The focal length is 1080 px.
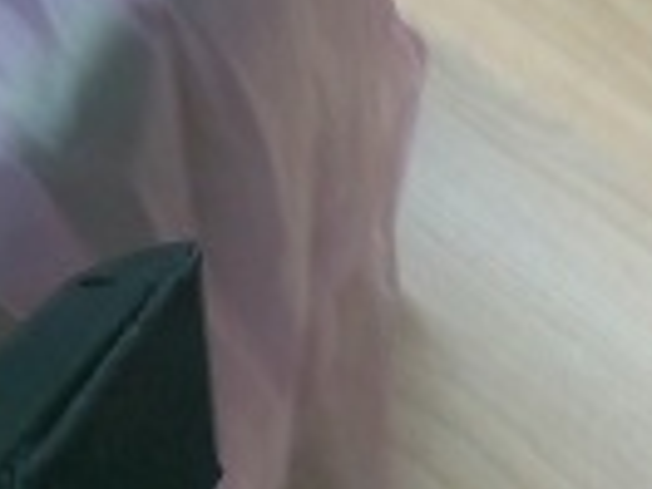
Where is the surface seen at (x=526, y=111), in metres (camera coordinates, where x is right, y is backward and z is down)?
(0.070, -0.366, -0.046)

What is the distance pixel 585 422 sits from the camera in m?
0.306

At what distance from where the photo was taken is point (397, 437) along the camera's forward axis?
0.311 meters

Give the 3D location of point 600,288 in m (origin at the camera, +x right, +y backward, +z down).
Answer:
(0.086, -0.327, 0.014)

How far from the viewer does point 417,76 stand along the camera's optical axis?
0.376 m

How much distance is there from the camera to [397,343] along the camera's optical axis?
1.071 feet

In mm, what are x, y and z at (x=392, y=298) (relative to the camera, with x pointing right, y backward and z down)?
(22, -333, 17)

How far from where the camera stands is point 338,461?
30.9 centimetres

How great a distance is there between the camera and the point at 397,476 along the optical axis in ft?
1.000

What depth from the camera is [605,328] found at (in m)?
0.320

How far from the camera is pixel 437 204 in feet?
1.149

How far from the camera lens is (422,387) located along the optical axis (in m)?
0.318
